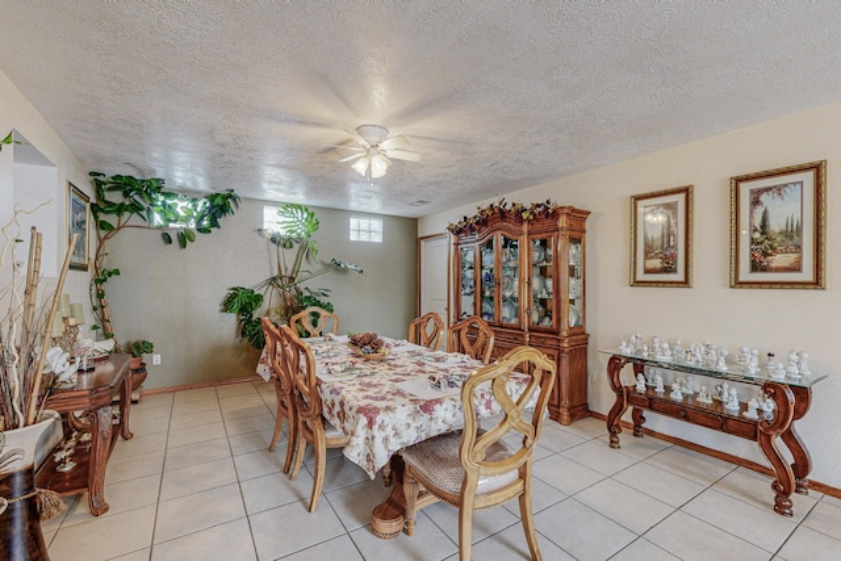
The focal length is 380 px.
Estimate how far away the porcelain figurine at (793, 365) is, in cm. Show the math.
Edges: (792, 350), (794, 380)
Physical span: about 17.5 cm
Apparent span = sqrt((794 - 792)^2 + (380 - 350)^2) = 30 px
Depth = focal length * physical span / apparent span = 380 * 17.5 / 30 = 221.7 cm
